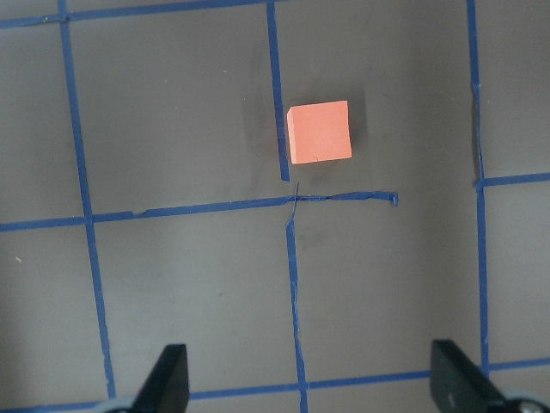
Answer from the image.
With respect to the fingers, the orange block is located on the right.
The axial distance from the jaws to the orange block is 11 in.
